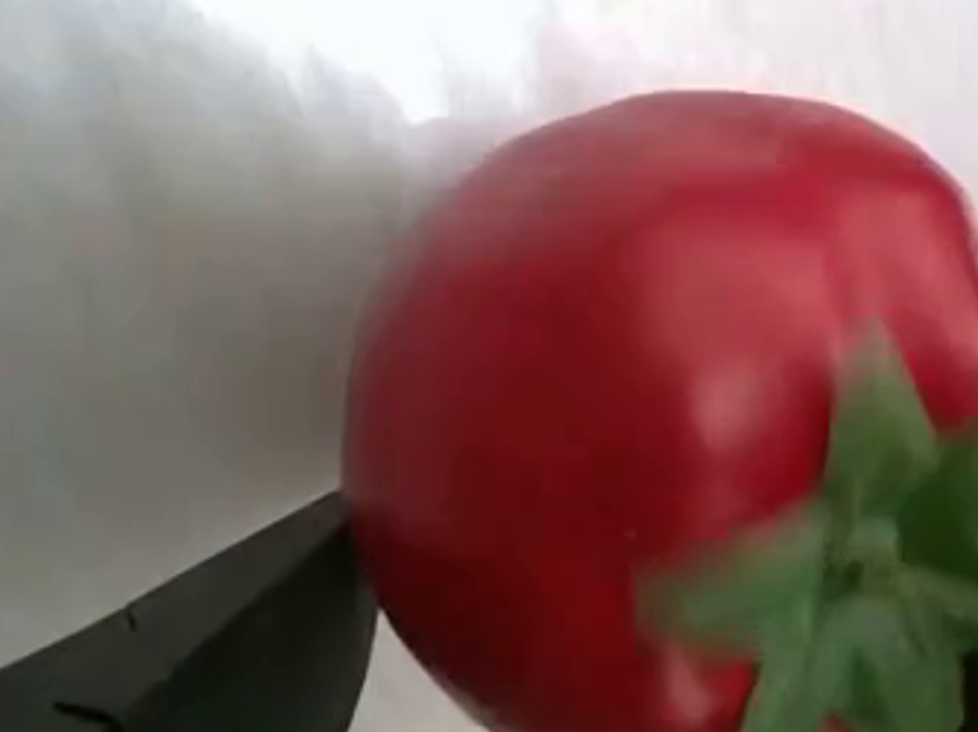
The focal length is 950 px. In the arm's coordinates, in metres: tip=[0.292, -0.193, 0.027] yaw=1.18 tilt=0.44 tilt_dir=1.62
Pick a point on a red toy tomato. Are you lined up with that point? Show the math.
Red toy tomato: pixel (648, 423)
Where the gripper would land: (682, 528)
Offset right in the picture ≈ -0.020 m
Offset up in the picture ≈ 0.021 m
Picture right, in the arm's axes = (cos(yaw), sin(yaw)) = (cos(1.18), sin(1.18)) = (0.381, 0.925)
Picture up, in the arm's axes = (-sin(yaw), cos(yaw)) = (-0.925, 0.381)
Move = offset right × picture right + offset up × picture up = -0.020 × (0.381, 0.925) + 0.021 × (-0.925, 0.381) = (-0.027, -0.010) m
Target = tip + move = (0.292, -0.193) + (-0.027, -0.010) = (0.265, -0.203) m
Distance to move = √((-0.027)² + (-0.010)²) = 0.029 m
Lined up (within 0.02 m)? 0.029 ≥ 0.02, so no
